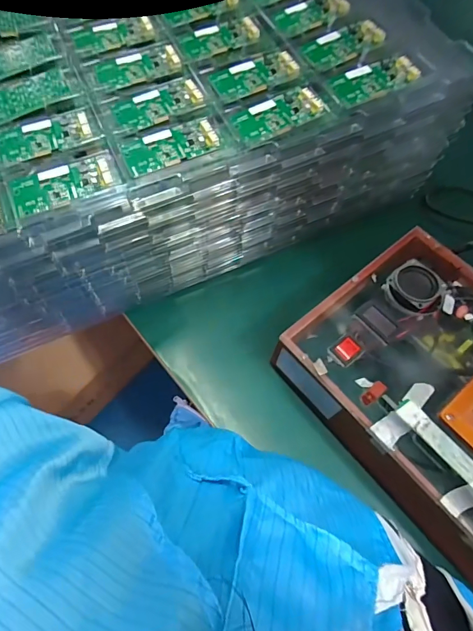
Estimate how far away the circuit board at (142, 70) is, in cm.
43.6
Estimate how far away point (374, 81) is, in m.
0.411
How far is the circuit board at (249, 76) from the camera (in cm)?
42.7
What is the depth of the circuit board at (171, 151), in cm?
38.8
